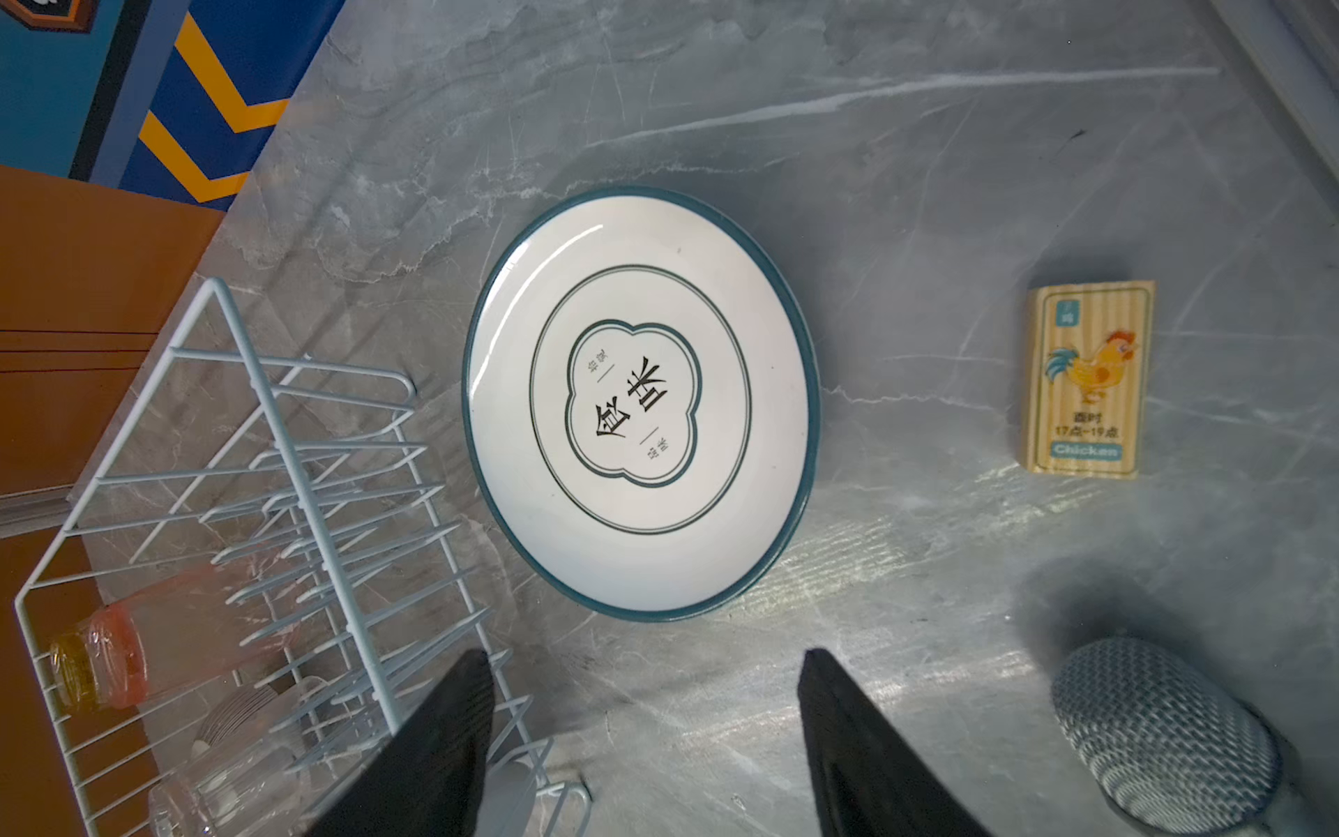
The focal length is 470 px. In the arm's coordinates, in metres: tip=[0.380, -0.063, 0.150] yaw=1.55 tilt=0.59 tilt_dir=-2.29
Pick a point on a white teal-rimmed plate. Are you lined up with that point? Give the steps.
White teal-rimmed plate: pixel (643, 406)
Where the gripper would land: (766, 516)
Gap right in the image ~ -0.060 m
Gap up in the image ~ 0.038 m
Image right, in the arm's axes = (cos(yaw), sin(yaw)) = (cos(1.55), sin(1.55)) = (0.021, 1.000)
Image up, in the arm's axes = (-sin(yaw), cos(yaw)) = (-1.000, 0.021)
Move = gap right * image right + gap up * image up = -0.060 * (0.021, 1.000) + 0.038 * (-1.000, 0.021) = (-0.039, -0.059) m
New position = tip + move = (0.380, -0.063) + (-0.039, -0.059) = (0.341, -0.122) m
Length of the move = sqrt((-0.039)**2 + (-0.059)**2) = 0.071 m
Lined up (within 0.02 m)? 0.071 >= 0.02, so no
